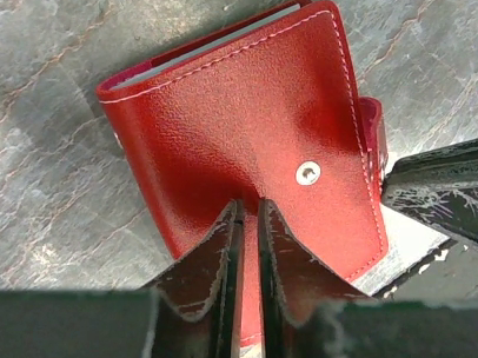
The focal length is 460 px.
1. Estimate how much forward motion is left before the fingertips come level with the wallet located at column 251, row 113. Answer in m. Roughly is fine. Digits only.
0.02
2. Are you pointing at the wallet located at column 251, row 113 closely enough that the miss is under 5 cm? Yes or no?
yes
